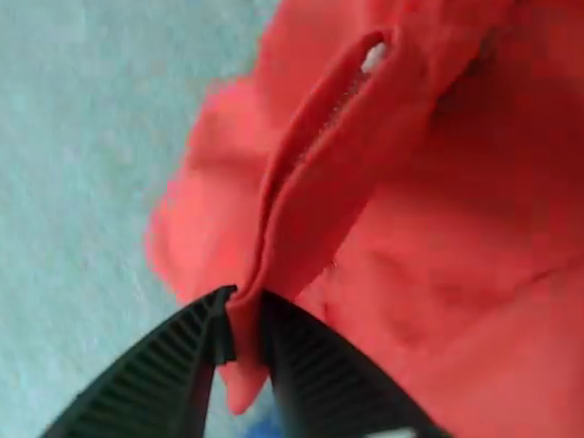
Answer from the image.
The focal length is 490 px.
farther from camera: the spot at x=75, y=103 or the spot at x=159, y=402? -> the spot at x=75, y=103
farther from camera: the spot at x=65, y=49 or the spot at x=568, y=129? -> the spot at x=65, y=49
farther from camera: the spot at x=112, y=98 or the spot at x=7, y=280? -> the spot at x=7, y=280
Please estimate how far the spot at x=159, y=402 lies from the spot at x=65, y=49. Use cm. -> about 31.7 cm
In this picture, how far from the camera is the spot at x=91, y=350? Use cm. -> about 32.5 cm
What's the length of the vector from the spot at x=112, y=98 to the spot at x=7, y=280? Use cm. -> about 17.4 cm
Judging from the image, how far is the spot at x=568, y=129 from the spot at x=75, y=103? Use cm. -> about 29.1 cm
